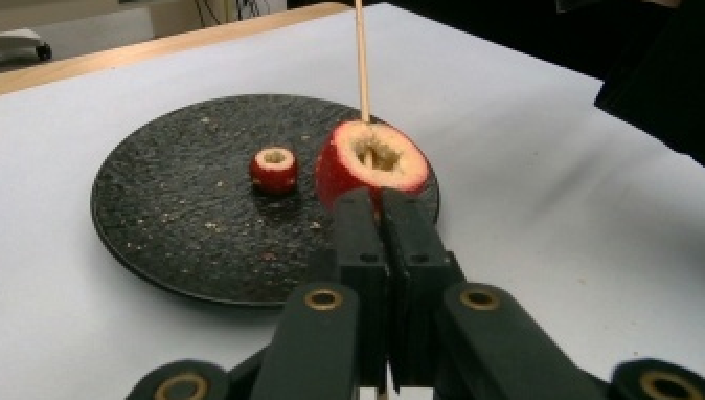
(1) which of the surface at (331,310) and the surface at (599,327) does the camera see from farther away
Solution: the surface at (599,327)
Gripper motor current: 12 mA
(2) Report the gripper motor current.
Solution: The gripper motor current is 12 mA.
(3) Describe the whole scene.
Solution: A black gripper extends from the bottom of the view toward a dark, speckled round plate on a white surface. On the plate are a large hollowed red fruit with a thin wooden stick in it and a small red piece with a hollow top. A strip of light wood, some cables and a dark area are visible in the background.
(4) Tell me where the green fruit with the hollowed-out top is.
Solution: The hollowed-out fruit is red rather than green, and it sits at the right side of the dark round dish, just beyond the gripper.
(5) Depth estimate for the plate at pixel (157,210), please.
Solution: 10.1 inches
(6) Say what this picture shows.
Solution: A robot gripper reaches toward a dark plate holding a hollowed red fruit with a wooden stick in it and a smaller red piece beside it.
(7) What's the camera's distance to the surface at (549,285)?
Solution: 10.4 inches
